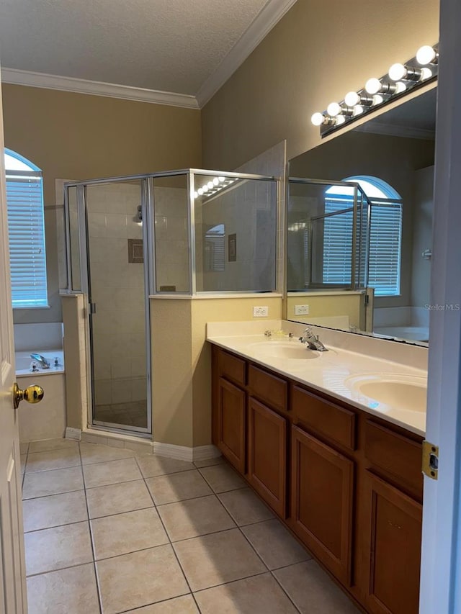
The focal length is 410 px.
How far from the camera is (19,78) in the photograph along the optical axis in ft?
11.7

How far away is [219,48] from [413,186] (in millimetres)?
2205

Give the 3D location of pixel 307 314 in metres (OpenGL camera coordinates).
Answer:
(0.50, -0.05, -2.66)

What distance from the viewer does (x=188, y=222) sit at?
279cm

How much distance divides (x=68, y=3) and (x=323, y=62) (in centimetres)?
171

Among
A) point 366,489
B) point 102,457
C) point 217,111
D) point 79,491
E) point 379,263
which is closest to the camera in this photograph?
point 366,489

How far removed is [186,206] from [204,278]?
50cm

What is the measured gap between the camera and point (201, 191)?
110 inches

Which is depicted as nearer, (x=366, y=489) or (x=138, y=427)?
(x=366, y=489)

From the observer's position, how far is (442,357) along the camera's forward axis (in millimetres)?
658

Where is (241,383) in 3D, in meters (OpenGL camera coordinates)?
(0.06, -0.44, -2.38)

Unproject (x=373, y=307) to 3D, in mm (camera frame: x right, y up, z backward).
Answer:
(717, 0, -2051)

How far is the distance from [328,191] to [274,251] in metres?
0.66

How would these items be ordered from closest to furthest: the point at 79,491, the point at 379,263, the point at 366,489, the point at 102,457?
the point at 366,489, the point at 379,263, the point at 79,491, the point at 102,457

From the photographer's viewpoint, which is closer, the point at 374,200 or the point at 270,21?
the point at 374,200

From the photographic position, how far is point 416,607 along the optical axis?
1.20m

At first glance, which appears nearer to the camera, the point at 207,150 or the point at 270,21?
the point at 270,21

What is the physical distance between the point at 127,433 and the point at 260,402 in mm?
1399

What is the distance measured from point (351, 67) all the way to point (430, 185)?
35.0 inches

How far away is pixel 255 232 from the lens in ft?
10.1

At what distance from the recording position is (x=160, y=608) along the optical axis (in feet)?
5.22

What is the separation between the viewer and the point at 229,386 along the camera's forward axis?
8.32 ft

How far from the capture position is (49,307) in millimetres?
3875
